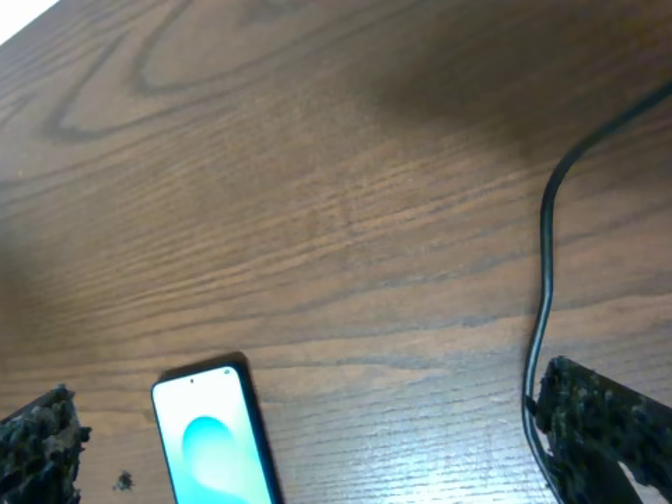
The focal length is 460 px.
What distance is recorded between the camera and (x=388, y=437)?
253 mm

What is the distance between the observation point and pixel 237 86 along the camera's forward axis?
0.295 meters

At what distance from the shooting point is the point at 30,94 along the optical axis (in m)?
0.362

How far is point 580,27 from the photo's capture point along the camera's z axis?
232 mm

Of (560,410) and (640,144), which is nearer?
(560,410)

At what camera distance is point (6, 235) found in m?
0.365

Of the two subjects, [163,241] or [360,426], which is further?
[163,241]

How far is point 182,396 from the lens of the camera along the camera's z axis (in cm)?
28.9

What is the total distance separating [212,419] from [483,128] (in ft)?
0.763

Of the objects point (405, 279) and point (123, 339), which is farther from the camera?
point (123, 339)

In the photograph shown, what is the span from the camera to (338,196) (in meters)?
0.268

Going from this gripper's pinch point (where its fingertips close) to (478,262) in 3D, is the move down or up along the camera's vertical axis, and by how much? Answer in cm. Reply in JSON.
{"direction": "up", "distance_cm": 2.9}

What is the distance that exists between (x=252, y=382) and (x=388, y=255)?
0.116 m

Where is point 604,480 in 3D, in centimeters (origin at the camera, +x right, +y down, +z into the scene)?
(4.4, 3.8, 7.9)

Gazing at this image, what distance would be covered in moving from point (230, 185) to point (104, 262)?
4.80 inches

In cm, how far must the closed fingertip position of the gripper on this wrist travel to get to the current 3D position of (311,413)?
18.4

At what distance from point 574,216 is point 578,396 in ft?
0.566

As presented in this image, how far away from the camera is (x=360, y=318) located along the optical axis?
26.1 cm

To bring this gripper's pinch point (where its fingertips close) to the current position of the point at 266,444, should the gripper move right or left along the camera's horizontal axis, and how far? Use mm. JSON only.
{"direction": "left", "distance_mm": 33}

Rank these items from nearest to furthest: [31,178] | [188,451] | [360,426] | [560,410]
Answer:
[560,410] → [360,426] → [188,451] → [31,178]

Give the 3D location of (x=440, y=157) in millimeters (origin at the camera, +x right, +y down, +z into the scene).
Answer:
(55, -51, 250)

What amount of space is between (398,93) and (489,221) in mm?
88

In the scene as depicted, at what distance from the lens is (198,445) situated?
283mm

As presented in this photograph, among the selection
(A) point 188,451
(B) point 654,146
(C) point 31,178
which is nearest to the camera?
(B) point 654,146

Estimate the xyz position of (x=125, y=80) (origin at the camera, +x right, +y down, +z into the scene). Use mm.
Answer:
(-159, -130, 327)

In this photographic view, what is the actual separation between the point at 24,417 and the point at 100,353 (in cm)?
28.1

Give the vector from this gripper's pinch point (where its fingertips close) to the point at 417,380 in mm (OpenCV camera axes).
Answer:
(53, 34, 155)
